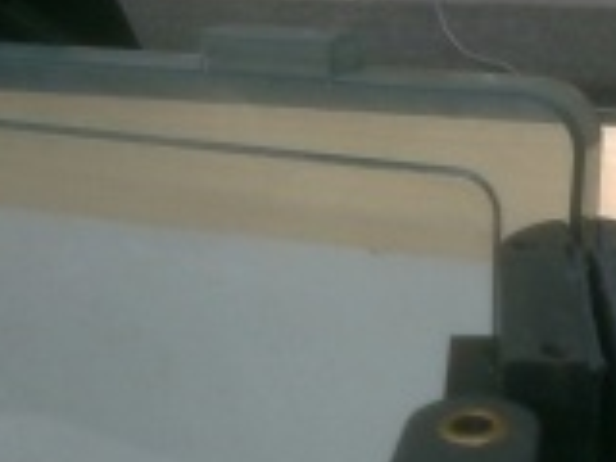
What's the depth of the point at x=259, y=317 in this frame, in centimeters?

about 17.6 cm

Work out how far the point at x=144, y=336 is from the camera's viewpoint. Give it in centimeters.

about 19.0 cm

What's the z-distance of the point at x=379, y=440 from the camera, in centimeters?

about 17.2 cm

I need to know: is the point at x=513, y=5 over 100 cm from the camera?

yes

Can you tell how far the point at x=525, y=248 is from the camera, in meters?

about 0.102 m

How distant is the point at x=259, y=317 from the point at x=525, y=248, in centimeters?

about 8.4 cm

